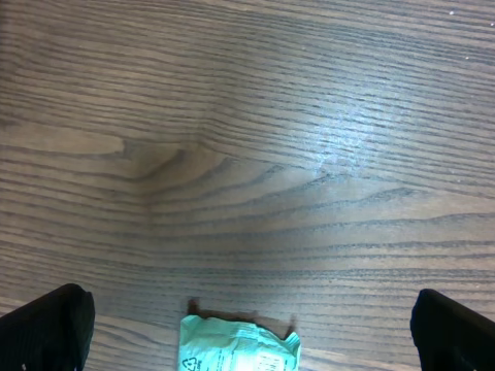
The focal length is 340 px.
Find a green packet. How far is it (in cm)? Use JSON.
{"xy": [224, 345], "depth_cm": 20.9}
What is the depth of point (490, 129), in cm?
20.6
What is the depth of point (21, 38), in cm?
21.0
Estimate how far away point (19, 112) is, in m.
0.216
